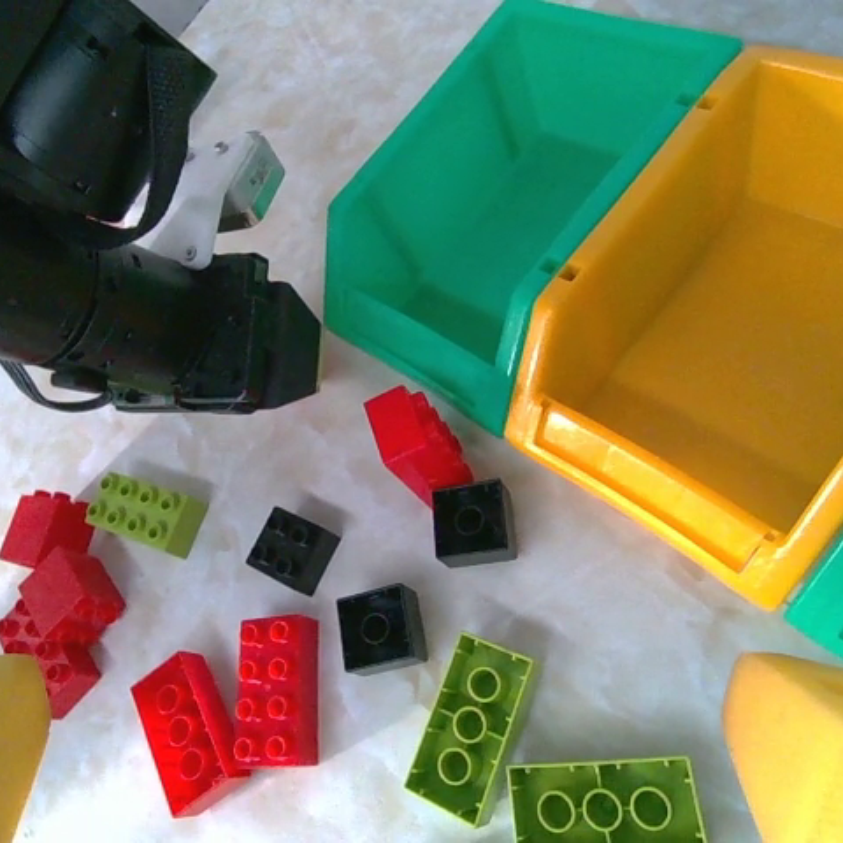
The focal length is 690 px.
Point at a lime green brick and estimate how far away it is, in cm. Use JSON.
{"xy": [139, 510], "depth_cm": 37.4}
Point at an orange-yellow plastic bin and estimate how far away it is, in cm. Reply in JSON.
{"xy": [731, 367], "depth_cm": 29.8}
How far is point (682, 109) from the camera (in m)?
0.270
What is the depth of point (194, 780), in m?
0.301
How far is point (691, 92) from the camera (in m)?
0.272
